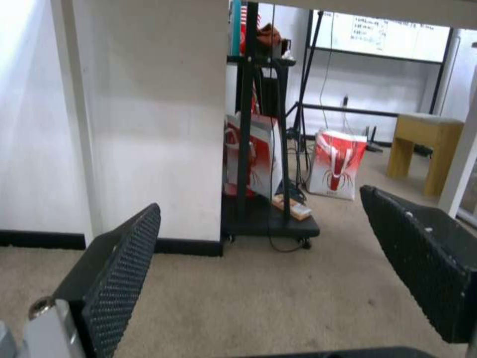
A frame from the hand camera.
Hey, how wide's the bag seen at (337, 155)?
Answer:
0.28 m
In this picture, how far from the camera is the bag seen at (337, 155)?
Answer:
1.45 m
